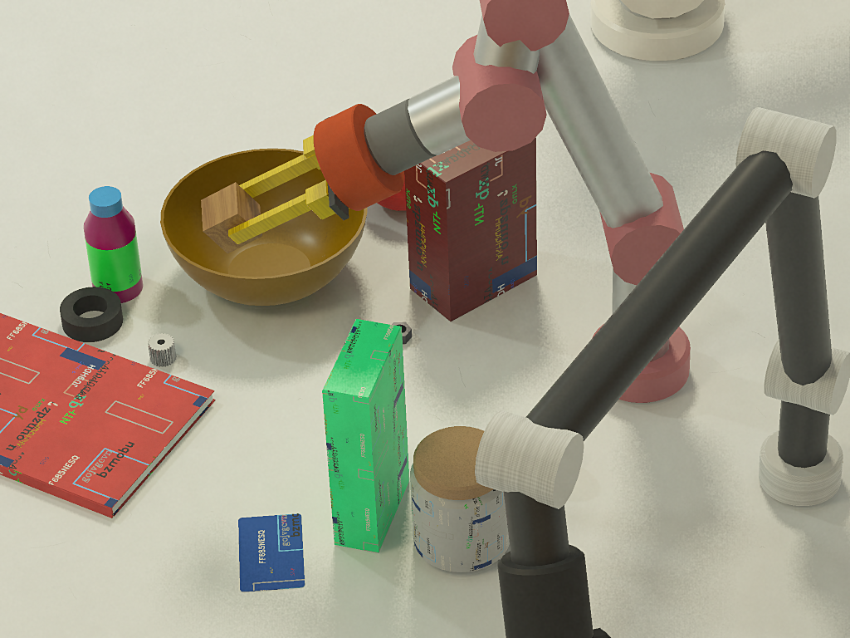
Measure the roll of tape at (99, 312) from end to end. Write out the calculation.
Physical size ~ 5.5 cm
Opposite edges: (61, 319), (121, 309)
Size in pixels = sqrt((121 - 61)**2 + (319 - 309)**2) = 61 px
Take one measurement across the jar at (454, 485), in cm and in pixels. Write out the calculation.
Physical size ~ 12.1 cm
Opposite edges: (448, 427), (465, 572)
Size in pixels = sqrt((465 - 448)**2 + (572 - 427)**2) = 146 px
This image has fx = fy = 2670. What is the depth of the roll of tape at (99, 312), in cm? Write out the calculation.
Depth = focal length * physical size / size in pixels = 2670 * 5.5 / 61 = 240.7 cm
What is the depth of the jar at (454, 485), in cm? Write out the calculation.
Depth = focal length * physical size / size in pixels = 2670 * 12.1 / 146 = 221.3 cm
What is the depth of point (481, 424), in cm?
236.2
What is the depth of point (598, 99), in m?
2.178
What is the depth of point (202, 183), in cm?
253.8
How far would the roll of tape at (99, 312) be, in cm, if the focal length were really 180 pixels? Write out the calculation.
Depth = focal length * physical size / size in pixels = 180 * 5.5 / 61 = 16.2 cm
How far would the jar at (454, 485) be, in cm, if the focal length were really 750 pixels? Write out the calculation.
Depth = focal length * physical size / size in pixels = 750 * 12.1 / 146 = 62.2 cm
